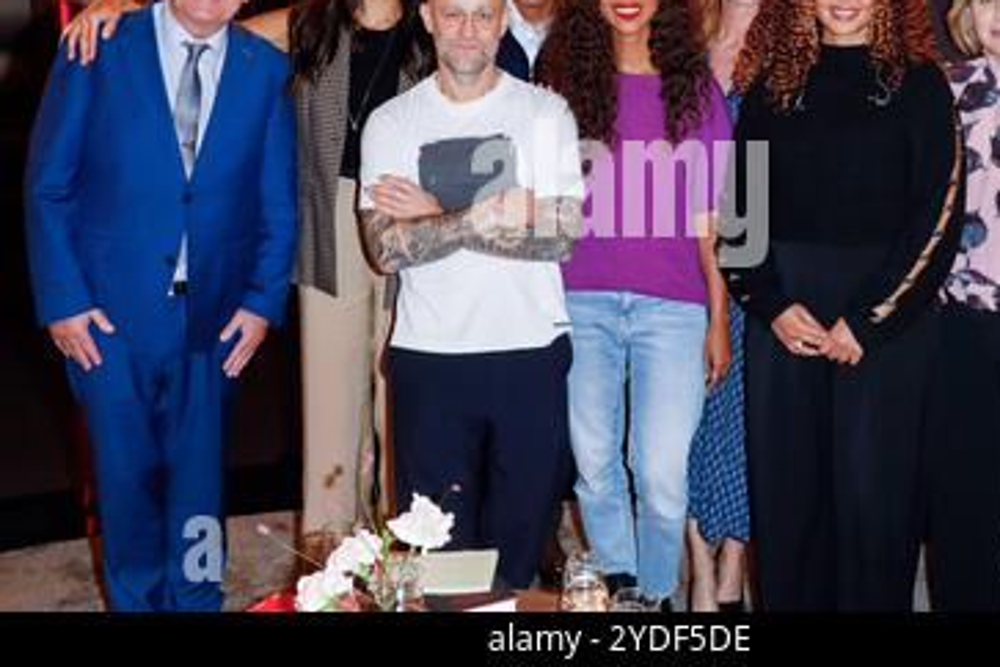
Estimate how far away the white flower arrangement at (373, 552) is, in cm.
197.3
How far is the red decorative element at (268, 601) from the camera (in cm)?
209.4
